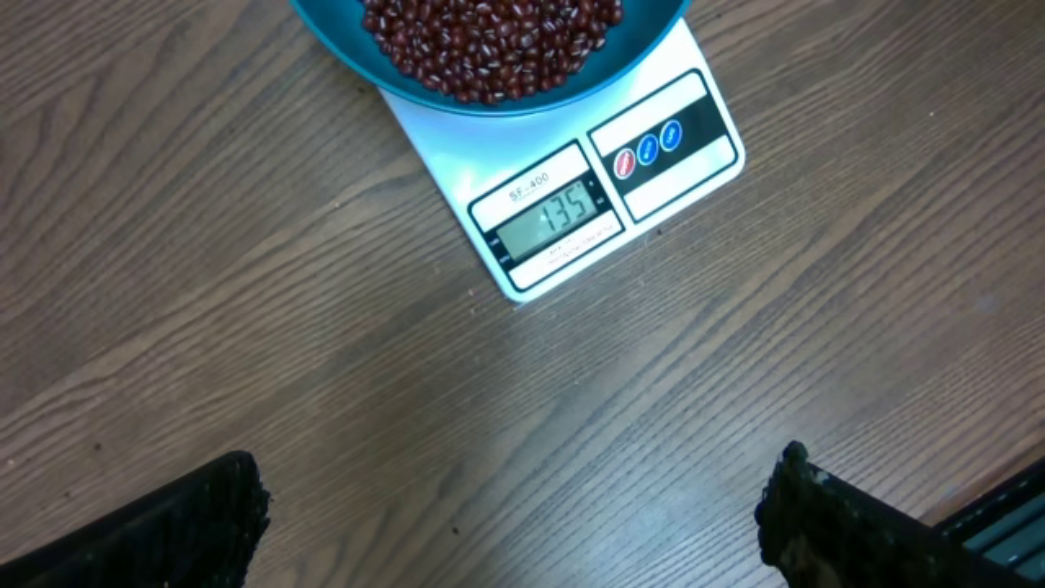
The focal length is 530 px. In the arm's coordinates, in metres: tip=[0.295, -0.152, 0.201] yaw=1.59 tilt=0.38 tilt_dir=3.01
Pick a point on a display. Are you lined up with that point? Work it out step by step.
Display: at (557, 214)
Where the gripper would land: (500, 324)
Gap right in the picture ≈ 0.030 m
Gap up in the picture ≈ 0.061 m
Picture right, in the arm's axes = (cos(yaw), sin(yaw)) = (cos(1.59), sin(1.59)) = (-0.019, 1.000)
Picture up, in the arm's axes = (-sin(yaw), cos(yaw)) = (-1.000, -0.019)
Move = gap right × picture right + gap up × picture up = 0.030 × (-0.019, 1.000) + 0.061 × (-1.000, -0.019) = (-0.062, 0.029) m
New position = tip + move = (0.295, -0.152) + (-0.062, 0.029) = (0.233, -0.123) m
Distance to move = √((-0.062)² + 0.029²) = 0.068 m
Lined up (within 0.02 m)? 0.068 ≥ 0.02, so no
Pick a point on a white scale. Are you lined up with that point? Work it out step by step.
White scale: at (564, 178)
Where the gripper would land: (500, 324)
Gap right in the picture ≈ 0.033 m
Gap up in the picture ≈ 0.080 m
Picture right, in the arm's axes = (cos(yaw), sin(yaw)) = (cos(1.59), sin(1.59)) = (-0.019, 1.000)
Picture up, in the arm's axes = (-sin(yaw), cos(yaw)) = (-1.000, -0.019)
Move = gap right × picture right + gap up × picture up = 0.033 × (-0.019, 1.000) + 0.080 × (-1.000, -0.019) = (-0.081, 0.031) m
New position = tip + move = (0.295, -0.152) + (-0.081, 0.031) = (0.214, -0.121) m
Distance to move = √((-0.081)² + 0.031²) = 0.087 m
Lined up (within 0.02 m)? 0.087 ≥ 0.02, so no
